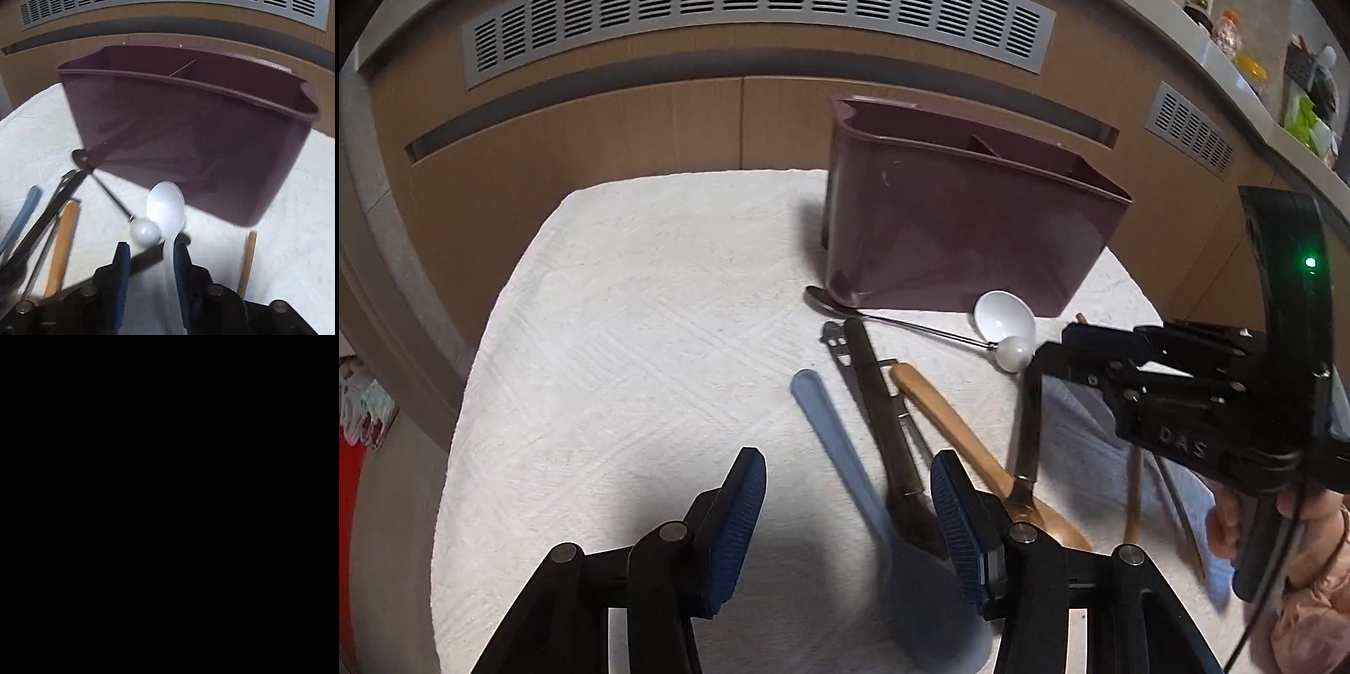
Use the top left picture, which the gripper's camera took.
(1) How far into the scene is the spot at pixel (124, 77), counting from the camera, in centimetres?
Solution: Estimated at 12.0 cm.
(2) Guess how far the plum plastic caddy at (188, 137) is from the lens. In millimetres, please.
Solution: The camera is 129 mm from the plum plastic caddy at (188, 137).
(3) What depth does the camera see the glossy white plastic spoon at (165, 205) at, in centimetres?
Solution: The glossy white plastic spoon at (165, 205) sits about 15.9 cm away.
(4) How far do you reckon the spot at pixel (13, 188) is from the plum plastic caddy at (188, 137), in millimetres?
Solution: Just about 192 mm.
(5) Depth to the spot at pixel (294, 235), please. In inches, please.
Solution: The spot at pixel (294, 235) sits about 5.9 in away.
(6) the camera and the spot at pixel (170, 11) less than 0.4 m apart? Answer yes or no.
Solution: Yes.
